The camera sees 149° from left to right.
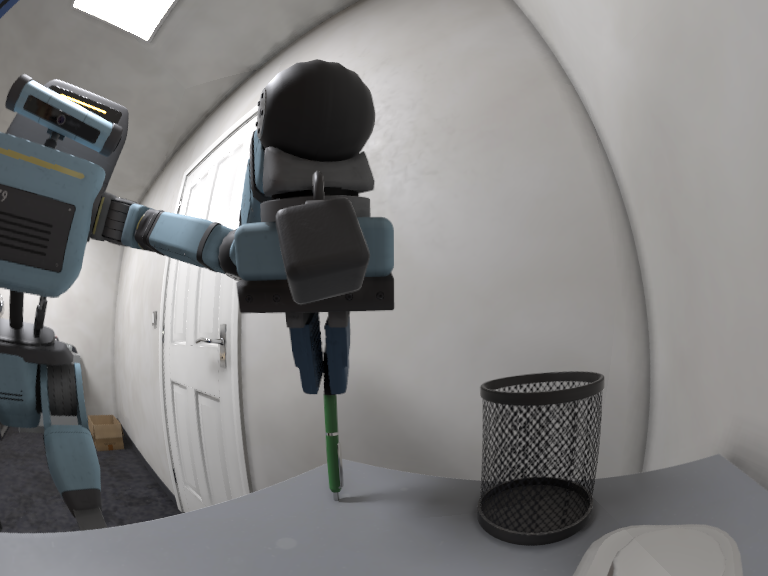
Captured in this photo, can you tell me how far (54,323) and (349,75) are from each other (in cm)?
380.8

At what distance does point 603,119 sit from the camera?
0.347m

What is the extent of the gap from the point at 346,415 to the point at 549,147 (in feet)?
2.251

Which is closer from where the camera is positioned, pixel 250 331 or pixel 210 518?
pixel 210 518

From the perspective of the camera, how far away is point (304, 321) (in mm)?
177

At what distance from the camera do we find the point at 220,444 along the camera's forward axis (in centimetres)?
86.0

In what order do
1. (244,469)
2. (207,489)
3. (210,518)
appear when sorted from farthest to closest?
(207,489)
(244,469)
(210,518)

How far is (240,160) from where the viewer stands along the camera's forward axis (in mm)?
1047

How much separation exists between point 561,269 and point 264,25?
165.0 cm

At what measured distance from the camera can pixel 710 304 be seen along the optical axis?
155mm

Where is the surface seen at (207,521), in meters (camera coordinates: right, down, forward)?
(-0.121, 0.160, 0.130)

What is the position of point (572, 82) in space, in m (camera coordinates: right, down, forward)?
(0.400, -0.437, 0.426)

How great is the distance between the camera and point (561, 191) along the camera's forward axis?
1.434ft

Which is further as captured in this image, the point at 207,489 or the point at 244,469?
the point at 207,489

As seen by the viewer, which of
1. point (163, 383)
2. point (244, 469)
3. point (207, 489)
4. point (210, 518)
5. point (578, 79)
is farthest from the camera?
point (163, 383)

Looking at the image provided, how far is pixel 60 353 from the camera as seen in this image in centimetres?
37.6

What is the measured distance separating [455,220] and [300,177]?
435 mm

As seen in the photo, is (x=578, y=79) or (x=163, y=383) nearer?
(x=578, y=79)

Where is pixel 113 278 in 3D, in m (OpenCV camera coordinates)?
(-3.133, -0.110, 2.388)

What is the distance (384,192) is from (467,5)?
73.0 cm

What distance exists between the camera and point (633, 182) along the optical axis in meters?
0.310

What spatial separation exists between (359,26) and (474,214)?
0.987 meters

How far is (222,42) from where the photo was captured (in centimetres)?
99.9
